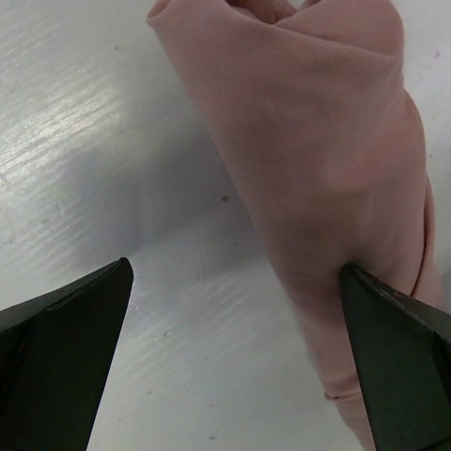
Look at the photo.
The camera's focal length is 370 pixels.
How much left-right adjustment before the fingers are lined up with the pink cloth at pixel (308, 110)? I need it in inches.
Right 1 in
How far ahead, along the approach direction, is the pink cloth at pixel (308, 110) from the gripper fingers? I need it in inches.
Approximately 1 in
